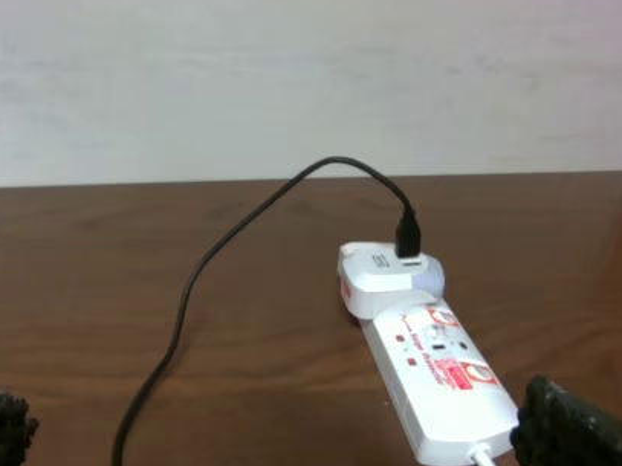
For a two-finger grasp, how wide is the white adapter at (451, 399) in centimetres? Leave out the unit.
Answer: 6.4
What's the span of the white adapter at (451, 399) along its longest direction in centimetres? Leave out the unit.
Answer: 15.0
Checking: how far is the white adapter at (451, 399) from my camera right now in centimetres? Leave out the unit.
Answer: 28.3
